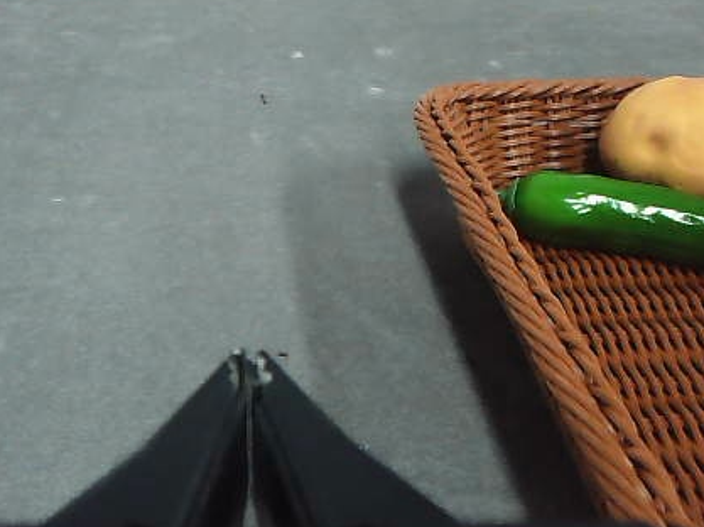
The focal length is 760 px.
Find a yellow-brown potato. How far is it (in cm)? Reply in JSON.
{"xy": [696, 135], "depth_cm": 32.1}
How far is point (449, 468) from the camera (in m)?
0.26
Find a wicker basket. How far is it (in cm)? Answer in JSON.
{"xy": [650, 352], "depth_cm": 28.9}
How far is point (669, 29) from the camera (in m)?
0.62
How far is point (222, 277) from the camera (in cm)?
35.0
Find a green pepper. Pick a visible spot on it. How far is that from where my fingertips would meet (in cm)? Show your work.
Where the fingertips would meet: pixel (248, 377), depth ≈ 13.3 cm
Green pepper: pixel (586, 211), depth ≈ 32.9 cm
Forward = object depth - fingertip depth = 32.9 - 13.3 = 19.6 cm
Right of the fingertips ≈ 14.4 cm
Down from the fingertips ≈ -3.1 cm
Total distance = √(forward² + right² + down²) = √(19.6² + 14.4² + (-3.1)²) = 24.5 cm
